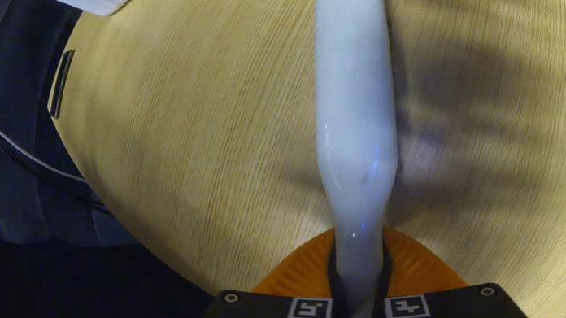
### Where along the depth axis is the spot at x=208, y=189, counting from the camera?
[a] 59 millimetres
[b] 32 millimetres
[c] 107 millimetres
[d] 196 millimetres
[d]

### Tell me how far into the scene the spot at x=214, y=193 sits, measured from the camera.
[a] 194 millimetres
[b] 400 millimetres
[a]

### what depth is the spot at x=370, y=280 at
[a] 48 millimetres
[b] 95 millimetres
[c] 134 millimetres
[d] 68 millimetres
[b]

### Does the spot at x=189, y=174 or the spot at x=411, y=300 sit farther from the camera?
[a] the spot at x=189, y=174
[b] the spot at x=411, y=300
[a]

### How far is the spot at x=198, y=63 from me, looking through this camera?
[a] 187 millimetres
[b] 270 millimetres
[a]

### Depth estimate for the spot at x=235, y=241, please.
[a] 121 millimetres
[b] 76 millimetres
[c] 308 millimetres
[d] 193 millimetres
[d]

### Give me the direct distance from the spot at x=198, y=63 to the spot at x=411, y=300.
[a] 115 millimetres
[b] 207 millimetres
[b]

